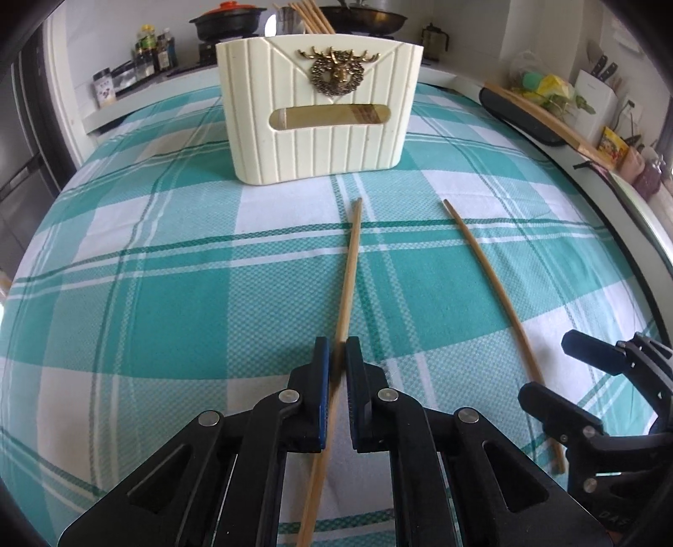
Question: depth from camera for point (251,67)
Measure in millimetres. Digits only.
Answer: 120

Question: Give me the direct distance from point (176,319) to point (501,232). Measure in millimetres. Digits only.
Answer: 254

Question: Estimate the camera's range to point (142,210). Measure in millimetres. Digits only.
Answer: 184

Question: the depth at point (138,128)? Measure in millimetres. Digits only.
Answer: 326

